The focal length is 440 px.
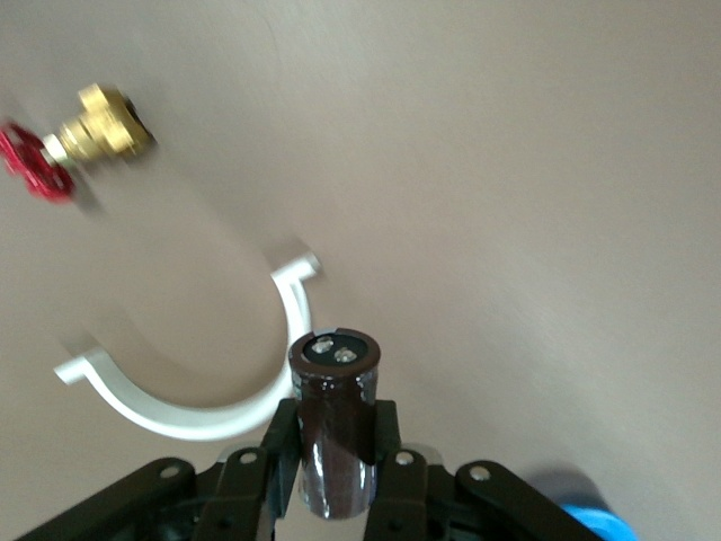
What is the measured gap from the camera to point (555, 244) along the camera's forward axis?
290 mm

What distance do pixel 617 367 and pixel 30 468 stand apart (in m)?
0.46

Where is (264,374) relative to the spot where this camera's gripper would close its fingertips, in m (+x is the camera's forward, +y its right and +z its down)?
(0.159, -0.064, 0.011)

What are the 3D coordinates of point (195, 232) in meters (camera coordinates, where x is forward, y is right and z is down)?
(0.298, -0.115, -0.029)

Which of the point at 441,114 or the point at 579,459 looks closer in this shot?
the point at 441,114

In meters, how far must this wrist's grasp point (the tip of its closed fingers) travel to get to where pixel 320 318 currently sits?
0.15

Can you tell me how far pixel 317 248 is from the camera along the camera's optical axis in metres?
0.30

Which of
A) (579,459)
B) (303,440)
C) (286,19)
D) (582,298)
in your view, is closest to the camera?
(303,440)

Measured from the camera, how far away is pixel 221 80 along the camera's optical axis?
27.3cm

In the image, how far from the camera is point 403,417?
1.074 feet

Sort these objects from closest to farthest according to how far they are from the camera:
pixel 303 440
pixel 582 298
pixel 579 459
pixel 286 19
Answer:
pixel 303 440 → pixel 286 19 → pixel 582 298 → pixel 579 459

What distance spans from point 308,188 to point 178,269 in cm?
10.9

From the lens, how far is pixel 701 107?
0.27 m

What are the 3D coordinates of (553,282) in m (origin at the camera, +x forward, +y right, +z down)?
(0.296, 0.129, 0.005)

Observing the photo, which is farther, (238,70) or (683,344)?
(683,344)

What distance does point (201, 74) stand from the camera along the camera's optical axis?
0.27m

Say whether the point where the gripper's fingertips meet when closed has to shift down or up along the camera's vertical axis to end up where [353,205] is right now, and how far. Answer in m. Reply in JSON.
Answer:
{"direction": "up", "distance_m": 0.108}

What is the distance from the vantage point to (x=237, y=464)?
0.12 m

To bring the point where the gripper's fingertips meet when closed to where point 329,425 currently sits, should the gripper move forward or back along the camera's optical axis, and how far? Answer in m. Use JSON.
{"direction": "back", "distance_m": 0.027}

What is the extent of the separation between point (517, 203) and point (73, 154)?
28.1cm

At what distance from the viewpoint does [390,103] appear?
27.2 centimetres

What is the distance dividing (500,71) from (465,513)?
0.818 feet

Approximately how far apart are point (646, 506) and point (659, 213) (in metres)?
0.23

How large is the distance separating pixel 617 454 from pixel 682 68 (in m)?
0.27

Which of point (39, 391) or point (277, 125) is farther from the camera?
point (39, 391)

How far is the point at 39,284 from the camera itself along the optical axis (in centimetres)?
31.3

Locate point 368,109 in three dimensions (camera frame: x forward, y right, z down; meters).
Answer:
(0.274, 0.003, -0.104)
